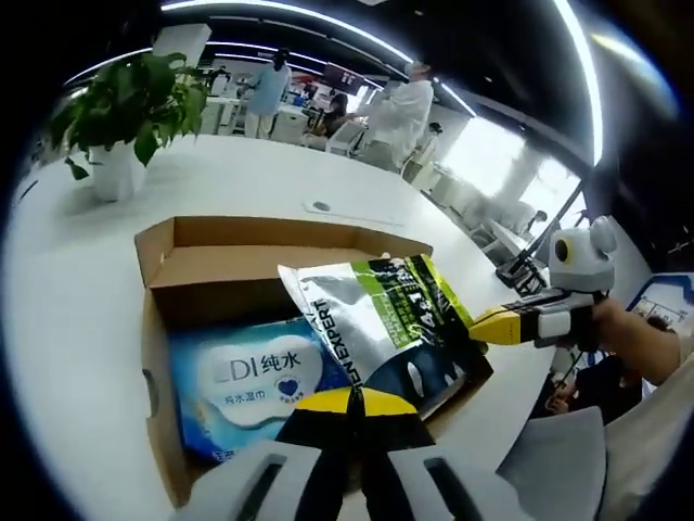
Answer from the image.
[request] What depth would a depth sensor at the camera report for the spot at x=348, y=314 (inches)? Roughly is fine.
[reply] approximately 6 inches
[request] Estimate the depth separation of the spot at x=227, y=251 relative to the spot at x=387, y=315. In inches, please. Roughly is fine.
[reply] approximately 4 inches
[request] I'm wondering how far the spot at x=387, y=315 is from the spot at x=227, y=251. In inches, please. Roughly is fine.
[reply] approximately 8 inches
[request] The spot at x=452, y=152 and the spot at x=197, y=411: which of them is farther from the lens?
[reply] the spot at x=452, y=152
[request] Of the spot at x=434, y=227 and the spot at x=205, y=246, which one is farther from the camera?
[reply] the spot at x=434, y=227
